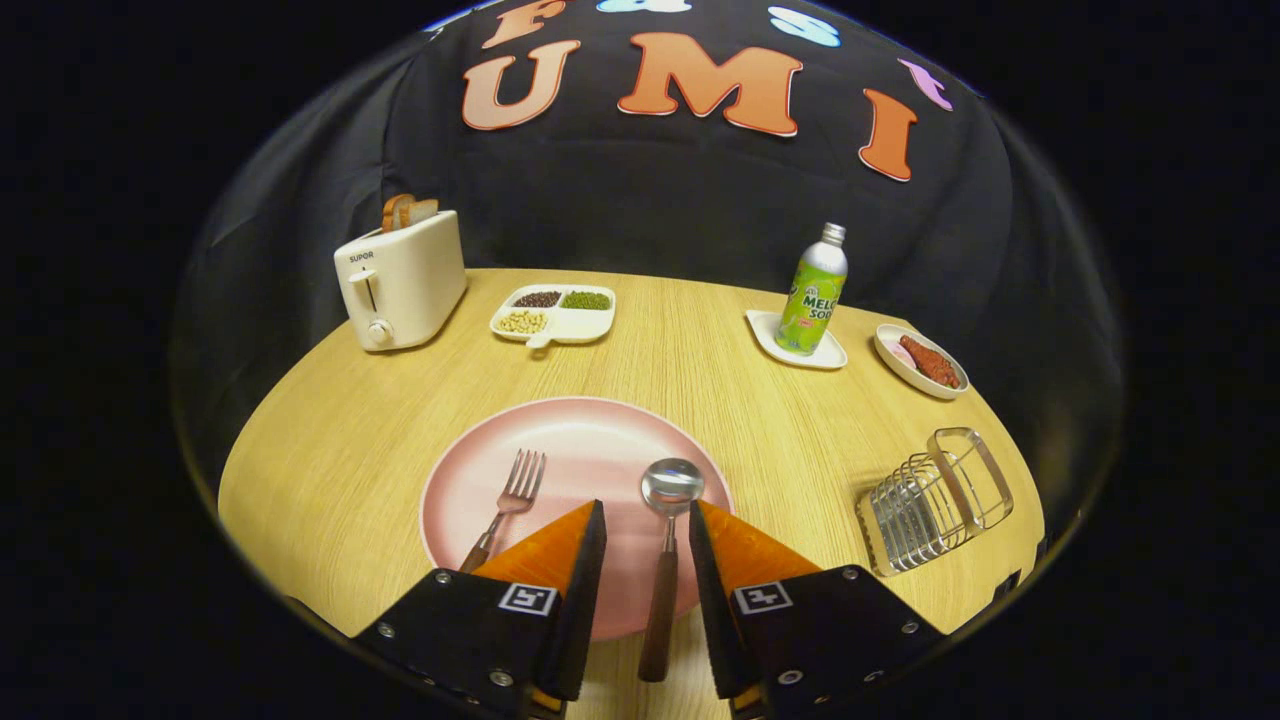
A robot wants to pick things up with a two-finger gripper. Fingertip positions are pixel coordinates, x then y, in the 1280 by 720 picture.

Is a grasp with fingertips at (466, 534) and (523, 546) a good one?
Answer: Yes

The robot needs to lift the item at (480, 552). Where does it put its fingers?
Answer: [[462, 544], [518, 568]]

